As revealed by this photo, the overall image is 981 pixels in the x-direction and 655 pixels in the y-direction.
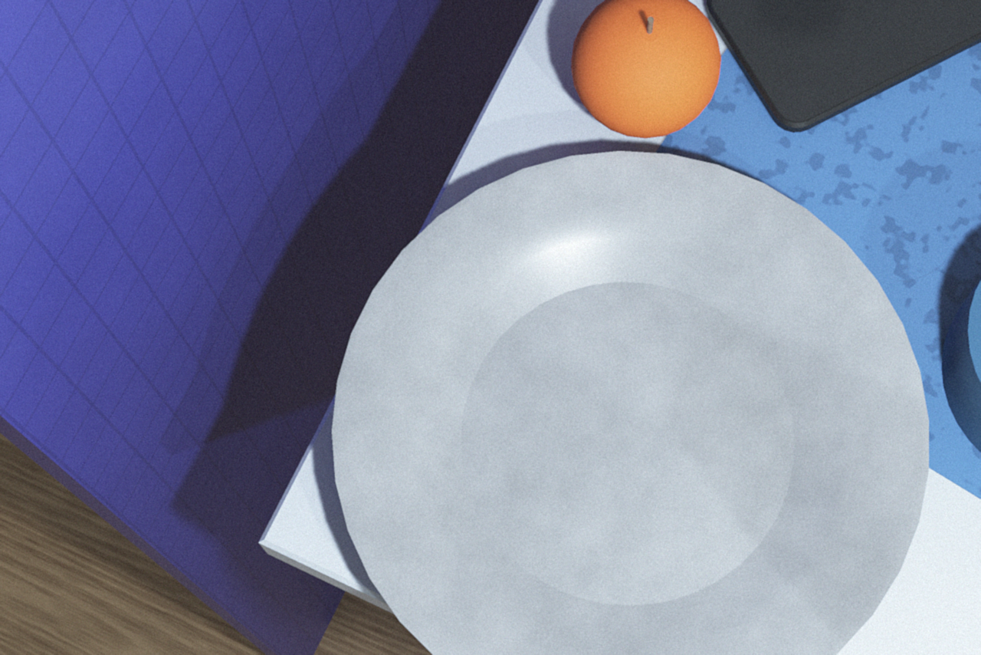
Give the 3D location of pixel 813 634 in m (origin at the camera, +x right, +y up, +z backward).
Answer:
(0.122, -0.116, -0.666)

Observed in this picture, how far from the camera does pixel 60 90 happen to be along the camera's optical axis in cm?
54.9

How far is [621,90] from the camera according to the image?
27.85 inches

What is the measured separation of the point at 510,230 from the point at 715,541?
0.15 metres

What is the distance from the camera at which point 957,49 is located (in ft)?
2.47

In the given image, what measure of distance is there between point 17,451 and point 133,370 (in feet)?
2.45

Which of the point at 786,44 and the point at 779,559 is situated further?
the point at 786,44

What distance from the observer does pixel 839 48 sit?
2.470 feet

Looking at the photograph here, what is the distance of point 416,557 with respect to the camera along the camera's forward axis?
68.4cm

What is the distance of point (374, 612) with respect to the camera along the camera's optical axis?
1371 millimetres

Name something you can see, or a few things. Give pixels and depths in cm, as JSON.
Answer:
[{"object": "plate", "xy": [630, 420], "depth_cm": 71.0}]

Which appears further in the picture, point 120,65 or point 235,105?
point 235,105

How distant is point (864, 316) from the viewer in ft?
2.31

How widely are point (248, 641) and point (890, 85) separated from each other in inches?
31.20

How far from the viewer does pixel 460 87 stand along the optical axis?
41.02 inches

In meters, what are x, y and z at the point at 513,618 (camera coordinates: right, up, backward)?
(0.009, -0.112, -0.681)

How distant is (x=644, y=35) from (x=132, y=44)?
0.22m
